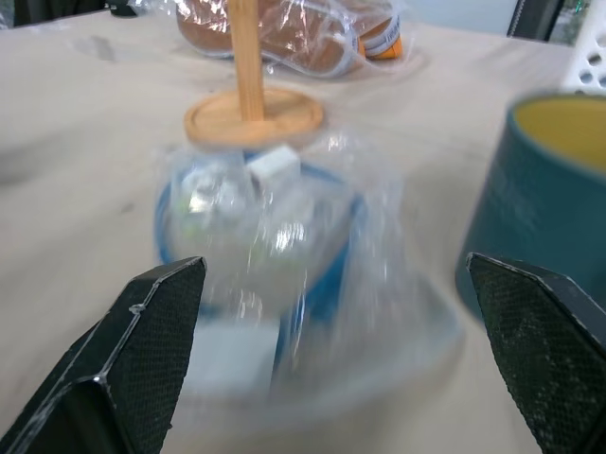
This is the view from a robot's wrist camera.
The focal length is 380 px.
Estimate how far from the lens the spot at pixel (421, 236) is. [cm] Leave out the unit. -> 20.3
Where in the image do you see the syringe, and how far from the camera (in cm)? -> Not in view.
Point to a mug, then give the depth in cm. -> (554, 200), 12.3 cm
